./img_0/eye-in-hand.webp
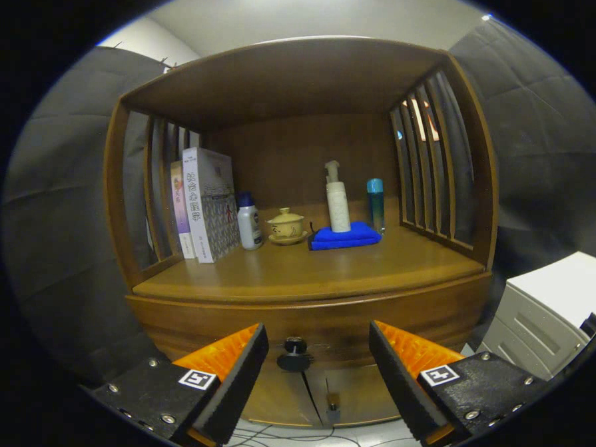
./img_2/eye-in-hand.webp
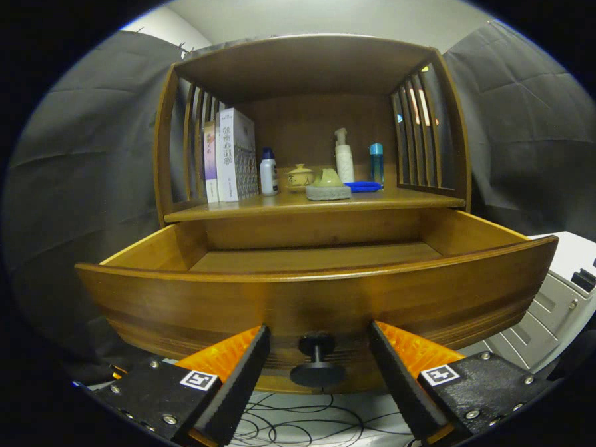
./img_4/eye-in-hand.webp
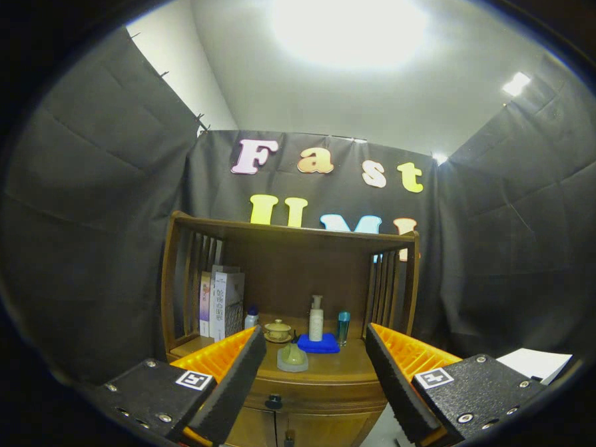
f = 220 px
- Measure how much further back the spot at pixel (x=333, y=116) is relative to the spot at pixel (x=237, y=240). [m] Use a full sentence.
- In this image, the spot at pixel (x=333, y=116) is behind the spot at pixel (x=237, y=240) by roughly 1.776 metres.
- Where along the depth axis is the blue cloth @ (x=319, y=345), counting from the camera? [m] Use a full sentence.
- In camera coordinates, the blue cloth @ (x=319, y=345) has a depth of 0.533 metres.
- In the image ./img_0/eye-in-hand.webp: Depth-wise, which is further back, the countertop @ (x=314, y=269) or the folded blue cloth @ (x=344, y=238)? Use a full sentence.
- Of the pair the countertop @ (x=314, y=269) and the folded blue cloth @ (x=344, y=238), the one farther out is the folded blue cloth.
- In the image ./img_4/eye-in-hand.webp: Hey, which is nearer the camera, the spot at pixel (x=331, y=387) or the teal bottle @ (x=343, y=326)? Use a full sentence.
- Of the teal bottle @ (x=343, y=326) and the spot at pixel (x=331, y=387), the one nearer the lens is the spot at pixel (x=331, y=387).
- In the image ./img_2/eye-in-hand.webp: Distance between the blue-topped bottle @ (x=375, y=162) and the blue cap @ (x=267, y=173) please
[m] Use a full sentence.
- The distance separating the blue-topped bottle @ (x=375, y=162) and the blue cap @ (x=267, y=173) is roughly 0.277 metres.
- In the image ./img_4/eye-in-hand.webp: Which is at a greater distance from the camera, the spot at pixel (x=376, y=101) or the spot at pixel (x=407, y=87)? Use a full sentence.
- Of the pair the spot at pixel (x=376, y=101) and the spot at pixel (x=407, y=87), the one farther out is the spot at pixel (x=376, y=101).
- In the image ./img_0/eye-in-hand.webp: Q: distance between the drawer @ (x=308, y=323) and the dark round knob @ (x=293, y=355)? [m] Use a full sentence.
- The Euclidean distance from the drawer @ (x=308, y=323) to the dark round knob @ (x=293, y=355) measures 0.047 metres.
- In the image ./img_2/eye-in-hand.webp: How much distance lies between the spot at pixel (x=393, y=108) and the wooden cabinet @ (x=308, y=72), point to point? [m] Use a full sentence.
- The direct distance between the spot at pixel (x=393, y=108) and the wooden cabinet @ (x=308, y=72) works out to 0.298 metres.
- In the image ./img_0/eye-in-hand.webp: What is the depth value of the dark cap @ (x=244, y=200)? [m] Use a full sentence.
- The distance from the camera to the dark cap @ (x=244, y=200) comes out to 0.444 metres.
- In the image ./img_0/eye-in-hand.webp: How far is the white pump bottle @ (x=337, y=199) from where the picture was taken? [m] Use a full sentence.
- From where the picture was taken, the white pump bottle @ (x=337, y=199) is about 0.466 metres away.
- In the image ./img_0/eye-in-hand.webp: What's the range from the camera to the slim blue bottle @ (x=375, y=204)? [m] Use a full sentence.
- The z-distance from the camera to the slim blue bottle @ (x=375, y=204) is 0.453 metres.
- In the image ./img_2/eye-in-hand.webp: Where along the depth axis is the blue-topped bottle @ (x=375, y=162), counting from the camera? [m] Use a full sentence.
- The z-distance from the camera to the blue-topped bottle @ (x=375, y=162) is 0.524 metres.
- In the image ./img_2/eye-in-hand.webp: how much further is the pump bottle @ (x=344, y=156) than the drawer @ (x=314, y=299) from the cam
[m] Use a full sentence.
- The pump bottle @ (x=344, y=156) is farther from the camera than the drawer @ (x=314, y=299) by 0.408 metres.
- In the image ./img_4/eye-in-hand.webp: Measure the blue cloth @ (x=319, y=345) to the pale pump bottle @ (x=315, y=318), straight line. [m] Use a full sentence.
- The distance from the blue cloth @ (x=319, y=345) to the pale pump bottle @ (x=315, y=318) is 0.105 metres.
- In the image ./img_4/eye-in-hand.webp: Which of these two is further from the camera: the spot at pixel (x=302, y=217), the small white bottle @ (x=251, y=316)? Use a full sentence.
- Of the spot at pixel (x=302, y=217) and the small white bottle @ (x=251, y=316), the more distant from the viewpoint is the spot at pixel (x=302, y=217).
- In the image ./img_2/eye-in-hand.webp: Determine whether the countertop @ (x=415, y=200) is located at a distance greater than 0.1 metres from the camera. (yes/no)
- Yes
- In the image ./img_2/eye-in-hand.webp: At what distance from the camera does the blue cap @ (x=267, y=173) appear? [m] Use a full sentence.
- The z-distance from the camera to the blue cap @ (x=267, y=173) is 0.516 metres.
